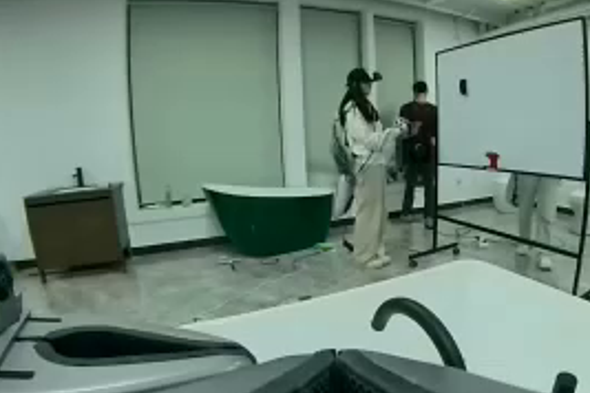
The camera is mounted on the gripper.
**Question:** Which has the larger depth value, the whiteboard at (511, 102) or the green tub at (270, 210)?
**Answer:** That's the green tub.

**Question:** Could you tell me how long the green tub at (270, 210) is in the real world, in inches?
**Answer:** About 51.6 inches, I think.

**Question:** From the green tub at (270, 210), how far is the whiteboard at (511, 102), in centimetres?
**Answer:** Approximately 249.5 centimetres.

